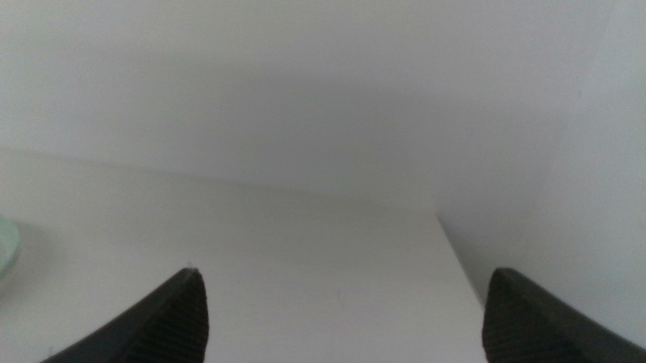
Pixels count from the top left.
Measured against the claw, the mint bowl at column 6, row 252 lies left.
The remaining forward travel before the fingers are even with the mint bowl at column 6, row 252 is 25.6 cm.
